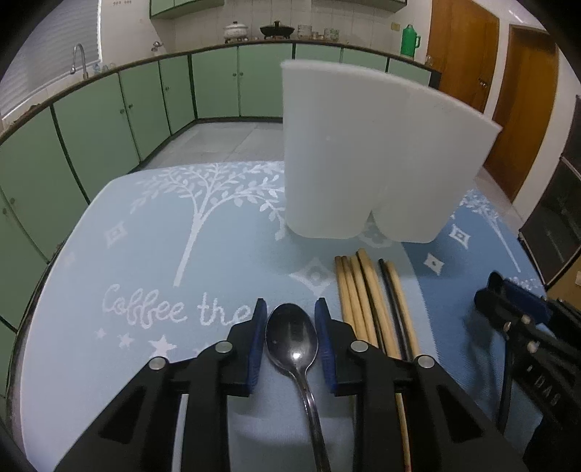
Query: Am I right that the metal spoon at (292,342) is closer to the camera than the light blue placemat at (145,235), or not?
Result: Yes.
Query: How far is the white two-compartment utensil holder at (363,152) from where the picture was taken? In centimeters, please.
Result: 11.3 cm.
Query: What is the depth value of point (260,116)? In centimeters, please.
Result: 178.3 cm.
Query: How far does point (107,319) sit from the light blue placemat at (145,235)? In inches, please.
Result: 3.2 in.
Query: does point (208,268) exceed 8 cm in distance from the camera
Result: Yes.
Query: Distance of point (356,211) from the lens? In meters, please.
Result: 0.150 m.
